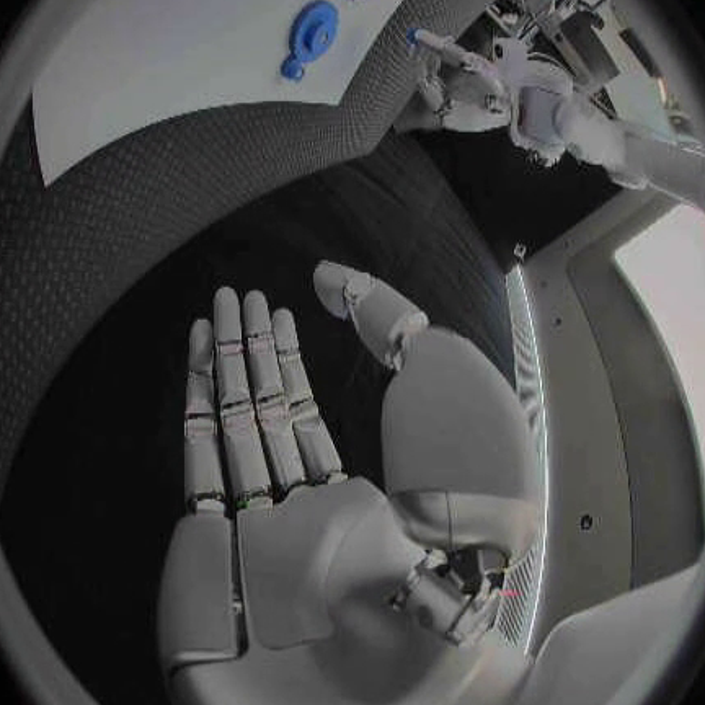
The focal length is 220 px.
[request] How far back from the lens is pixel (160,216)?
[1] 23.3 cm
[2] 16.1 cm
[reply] [2] 16.1 cm
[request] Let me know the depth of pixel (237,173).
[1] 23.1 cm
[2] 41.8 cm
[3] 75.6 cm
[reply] [1] 23.1 cm
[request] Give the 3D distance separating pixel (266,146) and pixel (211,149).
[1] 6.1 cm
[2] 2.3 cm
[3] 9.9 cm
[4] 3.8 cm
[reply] [3] 9.9 cm
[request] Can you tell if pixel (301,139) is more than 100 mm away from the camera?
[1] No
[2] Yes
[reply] [2] Yes
